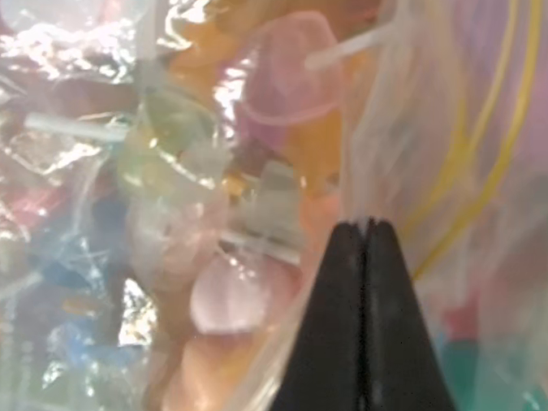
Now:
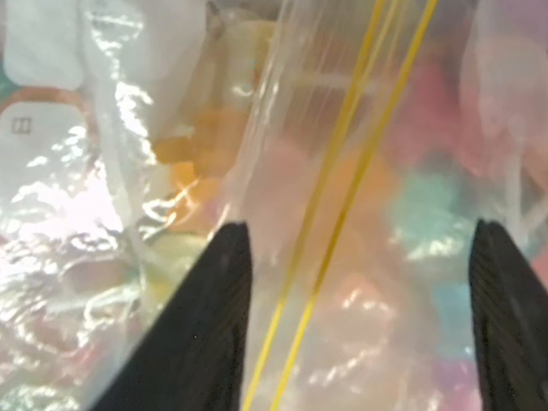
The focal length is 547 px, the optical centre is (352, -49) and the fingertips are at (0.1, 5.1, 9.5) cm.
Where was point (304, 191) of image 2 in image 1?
[325, 73]
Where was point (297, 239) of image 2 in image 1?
[302, 124]
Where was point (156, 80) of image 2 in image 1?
out of view
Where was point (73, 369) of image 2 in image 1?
[40, 193]
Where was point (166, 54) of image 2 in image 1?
out of view
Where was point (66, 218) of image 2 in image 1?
[76, 27]
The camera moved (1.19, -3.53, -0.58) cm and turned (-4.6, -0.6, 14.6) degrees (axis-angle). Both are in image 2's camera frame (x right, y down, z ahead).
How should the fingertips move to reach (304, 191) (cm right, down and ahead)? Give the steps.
In image 1: (325, 73)
Lens distortion: small
Without the rotation = (325, 73) rotated by (4.6, 0.6, -14.6) degrees = (357, 30)
Shift in y = 30 − 191 = -161 px
Pixels from centre = 30 − (-49) = 79 px
Depth = (focal length × move down − pixels from centre × move ahead) / shift = (547 × (-3.53) − 79 × (-0.58)) / (-161) = (-1930.91 − (-45.82)) / (-161) = -1885.09 / (-161) = 11.7 cm
Right of the camera ≈ -1.0 cm
Down from the camera ≈ 4.8 cm
Offset = (right, down, depth) − fingertips = (-1.0, 4.8, 11.7) − (0.1, 5.1, 9.5) = (-1.1, -0.3, 2.2) cm
Would closing now pinch that exact spot? no
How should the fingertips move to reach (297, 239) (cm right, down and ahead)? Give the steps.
In image 1: (302, 124)
Lens distortion: small
Without the rotation = (302, 124) rotated by (4.6, 0.6, -14.6) degrees = (347, 83)
Shift in y = 83 − 239 = -156 px
Pixels from centre = 83 − (-49) = 132 px
Depth = (focal length × move down − pixels from centre × move ahead) / shift = (547 × (-3.53) − 132 × (-0.58)) / (-156) = (-1930.91 − (-76.56)) / (-156) = -1854.35 / (-156) = 11.9 cm
Right of the camera ≈ -1.2 cm
Down from the camera ≈ 5.9 cm
Offset = (right, down, depth) − fingertips = (-1.2, 5.9, 11.9) − (0.1, 5.1, 9.5) = (-1.3, 0.8, 2.4) cm
Would closing now pinch that exact spot? no
